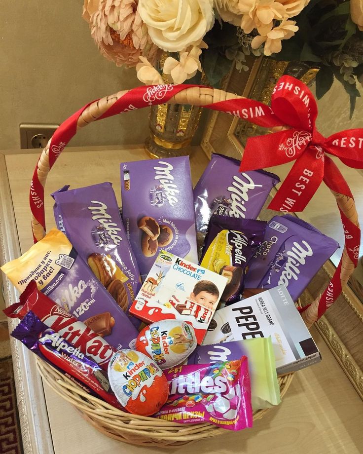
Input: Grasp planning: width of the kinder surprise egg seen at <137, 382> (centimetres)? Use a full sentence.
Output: The kinder surprise egg seen at <137, 382> is approximately 4.4 cm in width.
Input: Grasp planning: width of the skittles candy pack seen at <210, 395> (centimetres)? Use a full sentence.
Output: The skittles candy pack seen at <210, 395> is approximately 7.1 cm in width.
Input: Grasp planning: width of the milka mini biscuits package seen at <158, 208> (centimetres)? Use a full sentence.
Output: The milka mini biscuits package seen at <158, 208> is approximately 7.7 cm in width.
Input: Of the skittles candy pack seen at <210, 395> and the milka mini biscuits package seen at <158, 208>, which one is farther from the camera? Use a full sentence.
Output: Of the milka mini biscuits package seen at <158, 208> and the skittles candy pack seen at <210, 395>, the more distant from the viewpoint is the milka mini biscuits package.
